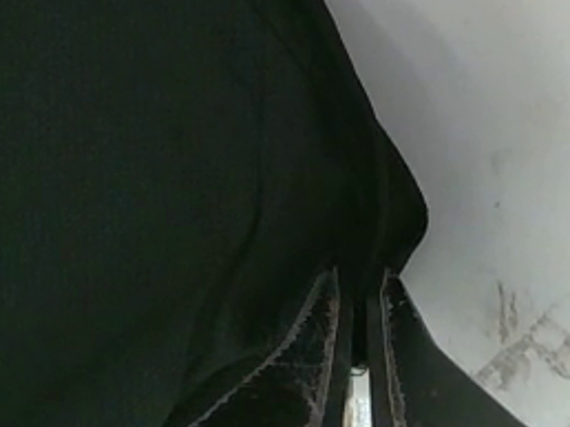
Input: Which is further off, the spot at (76,410) or the spot at (511,344)? Return JSON.
Output: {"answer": "spot at (76,410)"}
Input: Which is further off, the spot at (47,335) or the spot at (513,116)? Return JSON.
Output: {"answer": "spot at (47,335)"}
Input: Let me know the depth of the spot at (540,109). Answer in mm. Return JSON.
Output: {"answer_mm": 139}
Input: From the camera's point of view, is the spot at (412,215) more than 80 mm away? Return JSON.
Output: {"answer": true}
Input: How far away from the viewer does the spot at (115,120) sit? Answer in mm. Return JSON.
Output: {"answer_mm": 158}
Input: Find the real distance, not the image one, between the spot at (511,344) and the spot at (412,215). Answer in mm. Return JSON.
Output: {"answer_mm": 29}
